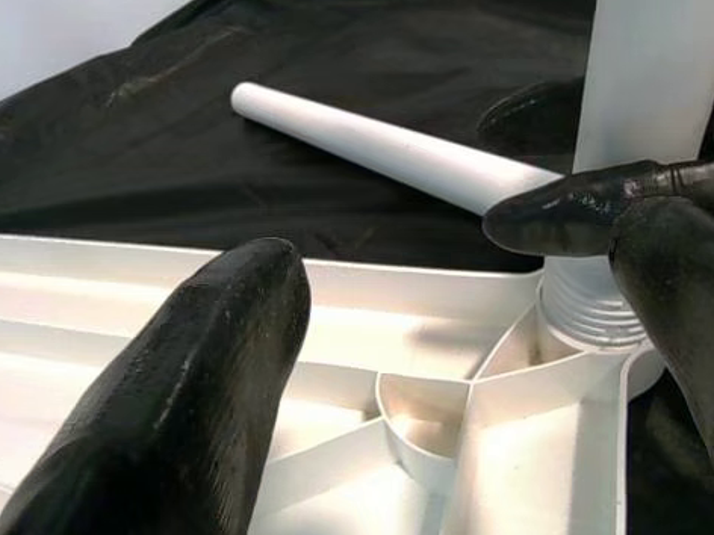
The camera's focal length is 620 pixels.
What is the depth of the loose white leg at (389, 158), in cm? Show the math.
True size: about 3.0 cm
Opposite edges: (384, 176), (399, 127)
Size in the image = sqrt((399 - 384)^2 + (176 - 127)^2) = 51 px
Distance = focal length * true size / size in the image = 620 * 3.0 / 51 = 36.5 cm
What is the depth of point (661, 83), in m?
0.176
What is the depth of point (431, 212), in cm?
33.5
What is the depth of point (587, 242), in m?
0.190
